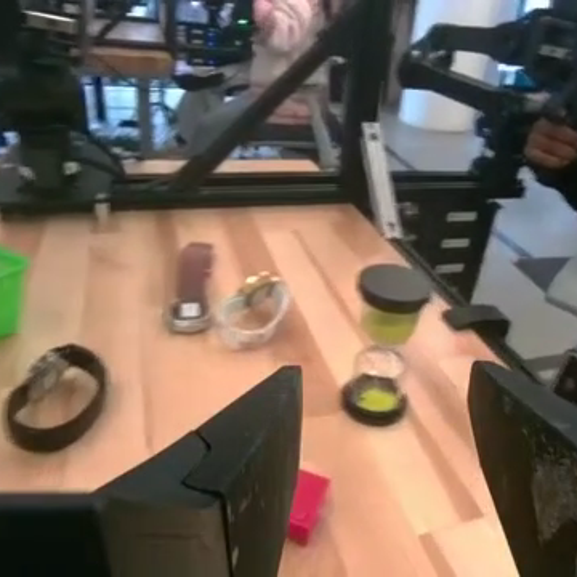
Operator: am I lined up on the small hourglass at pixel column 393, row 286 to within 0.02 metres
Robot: no
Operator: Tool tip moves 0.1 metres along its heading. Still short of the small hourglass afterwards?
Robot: yes
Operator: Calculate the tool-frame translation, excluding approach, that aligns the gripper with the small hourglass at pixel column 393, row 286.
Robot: right by 0.018 metres and down by 0.047 metres
